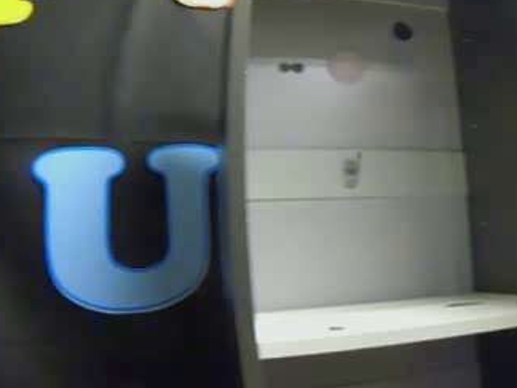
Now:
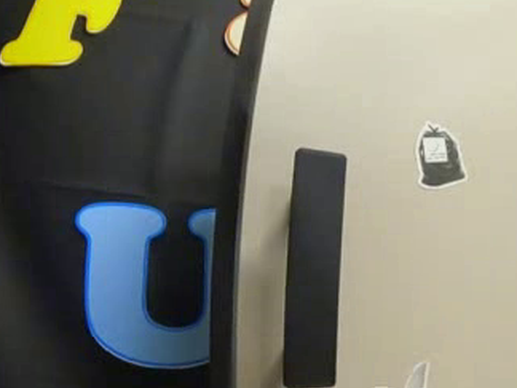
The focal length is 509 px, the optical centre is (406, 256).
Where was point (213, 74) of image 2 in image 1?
[162, 21]
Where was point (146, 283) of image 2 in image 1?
[109, 225]
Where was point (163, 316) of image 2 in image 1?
[129, 258]
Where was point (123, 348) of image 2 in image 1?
[90, 297]
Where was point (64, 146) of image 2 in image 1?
[15, 99]
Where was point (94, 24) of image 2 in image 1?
out of view
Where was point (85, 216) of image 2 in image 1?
[42, 164]
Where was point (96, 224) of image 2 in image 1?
[54, 170]
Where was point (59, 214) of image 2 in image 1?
[15, 166]
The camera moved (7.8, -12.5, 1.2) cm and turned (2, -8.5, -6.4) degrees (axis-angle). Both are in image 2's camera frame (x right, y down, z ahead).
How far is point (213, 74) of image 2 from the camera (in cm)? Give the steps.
Same point in image 1: (162, 21)
Lens distortion: too large to triangulate
Depth ≈ 83.3 cm
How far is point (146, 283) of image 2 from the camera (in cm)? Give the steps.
Same point in image 1: (109, 225)
Lens distortion: too large to triangulate
Depth ≈ 77.7 cm
